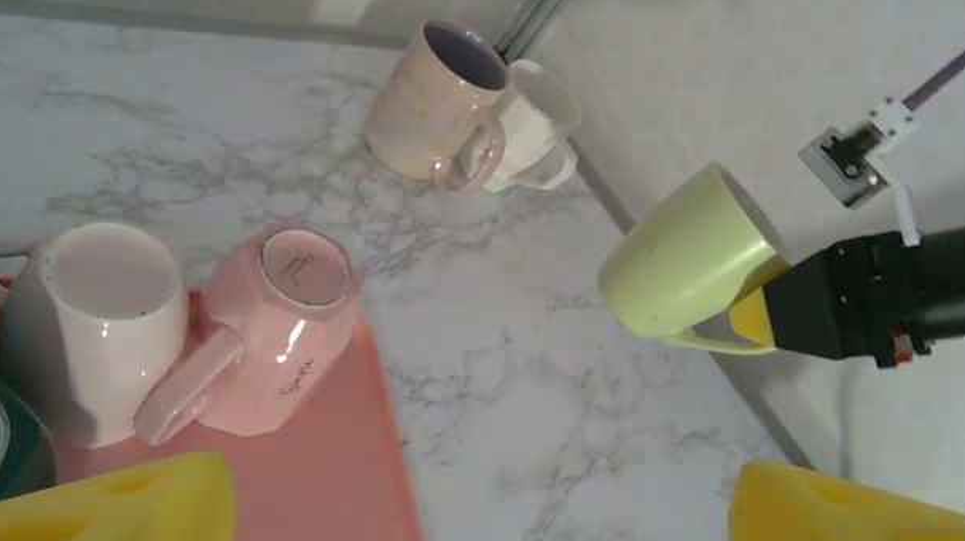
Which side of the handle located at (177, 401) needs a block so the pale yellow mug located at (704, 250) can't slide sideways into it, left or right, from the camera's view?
Right.
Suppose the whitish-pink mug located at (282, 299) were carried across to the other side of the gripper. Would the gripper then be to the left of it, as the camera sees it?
Yes.
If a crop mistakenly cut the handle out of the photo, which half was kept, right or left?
Right.
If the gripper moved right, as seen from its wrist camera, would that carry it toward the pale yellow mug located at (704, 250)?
Yes.
